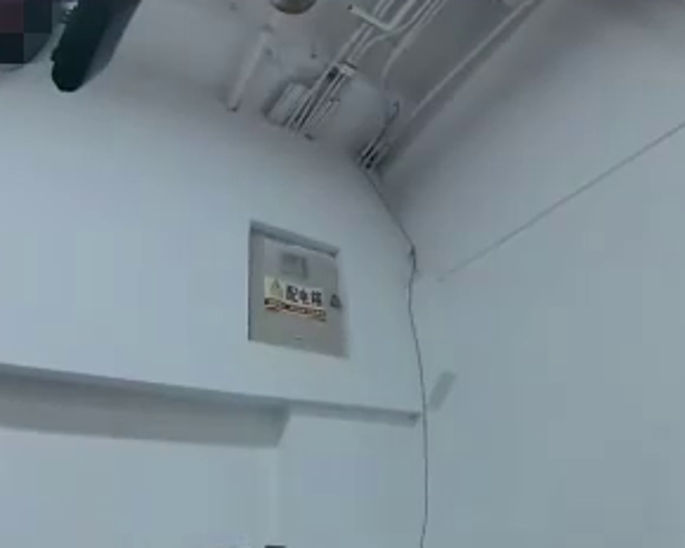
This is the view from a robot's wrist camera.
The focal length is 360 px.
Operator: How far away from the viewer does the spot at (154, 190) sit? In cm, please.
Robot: approx. 133.4 cm
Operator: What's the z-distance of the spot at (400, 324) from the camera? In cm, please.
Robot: approx. 177.0 cm
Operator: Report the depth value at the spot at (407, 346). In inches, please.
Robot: approx. 67.8 in
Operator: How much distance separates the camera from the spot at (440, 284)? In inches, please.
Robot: approx. 72.9 in
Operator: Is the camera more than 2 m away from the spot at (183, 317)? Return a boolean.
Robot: false
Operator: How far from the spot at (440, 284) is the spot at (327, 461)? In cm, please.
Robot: approx. 105.7 cm
